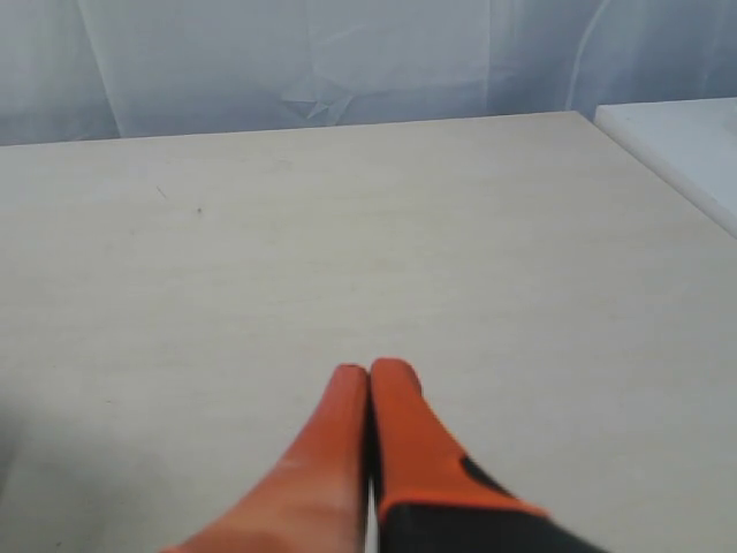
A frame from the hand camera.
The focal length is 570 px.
At what distance from the camera does point (42,427) appear?
1. 9.2 centimeters
2. 4.9 centimeters
3. 17.3 centimeters
4. 32.8 centimeters
-> 4.
In terms of depth, which comes first from the camera: point (645,407) or point (380,281)?
1. point (645,407)
2. point (380,281)
-> 1.
Could you estimate how far point (714,256) is from the camera?
1. 14.4 centimeters
2. 26.0 centimeters
3. 46.9 centimeters
4. 84.6 centimeters
-> 3.
